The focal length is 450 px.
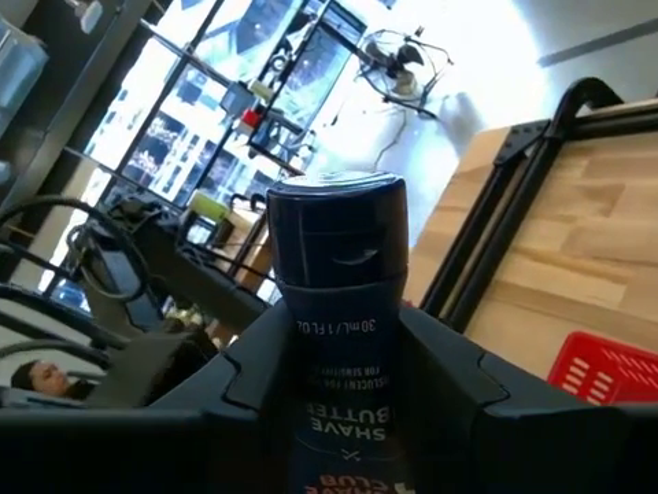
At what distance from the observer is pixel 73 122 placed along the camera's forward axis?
11.294 ft

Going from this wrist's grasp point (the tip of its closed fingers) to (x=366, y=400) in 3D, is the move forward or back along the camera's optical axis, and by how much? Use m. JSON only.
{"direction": "back", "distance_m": 0.020}

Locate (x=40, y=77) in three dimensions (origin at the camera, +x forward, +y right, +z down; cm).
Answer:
(332.1, -224.9, -132.0)

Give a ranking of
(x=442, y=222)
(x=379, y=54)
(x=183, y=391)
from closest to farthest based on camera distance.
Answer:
(x=183, y=391), (x=442, y=222), (x=379, y=54)

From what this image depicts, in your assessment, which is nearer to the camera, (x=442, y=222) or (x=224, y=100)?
(x=442, y=222)

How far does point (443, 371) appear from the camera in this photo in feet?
0.229

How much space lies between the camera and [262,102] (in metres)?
3.538

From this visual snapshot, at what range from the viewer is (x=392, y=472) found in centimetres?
9.2

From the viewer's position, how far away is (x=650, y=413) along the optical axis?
3.7 cm

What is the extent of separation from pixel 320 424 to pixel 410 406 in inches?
0.78

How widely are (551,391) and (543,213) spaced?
496 millimetres

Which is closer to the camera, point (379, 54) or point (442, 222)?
point (442, 222)

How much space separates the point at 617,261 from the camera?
40.9 cm

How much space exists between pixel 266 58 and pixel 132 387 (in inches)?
150.28

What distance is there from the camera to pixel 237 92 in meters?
3.553

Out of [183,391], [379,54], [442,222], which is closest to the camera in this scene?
[183,391]

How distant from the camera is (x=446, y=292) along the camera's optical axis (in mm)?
562

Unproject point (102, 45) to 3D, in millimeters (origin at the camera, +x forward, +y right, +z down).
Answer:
(3378, -1781, -1577)

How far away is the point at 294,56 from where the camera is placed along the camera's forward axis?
3.523m

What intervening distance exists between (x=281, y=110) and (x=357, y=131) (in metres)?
0.635

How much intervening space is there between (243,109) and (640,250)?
3.494 meters

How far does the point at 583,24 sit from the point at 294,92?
2090mm

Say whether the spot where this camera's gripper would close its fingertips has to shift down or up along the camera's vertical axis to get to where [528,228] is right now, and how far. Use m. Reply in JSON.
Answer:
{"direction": "up", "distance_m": 0.040}

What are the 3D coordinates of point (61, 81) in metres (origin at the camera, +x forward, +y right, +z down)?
(3.361, -2.106, -1.299)

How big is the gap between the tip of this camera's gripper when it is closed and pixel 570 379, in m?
0.299

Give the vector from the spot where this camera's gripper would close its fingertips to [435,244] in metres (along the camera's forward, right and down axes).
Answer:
(0.526, 0.144, -0.021)
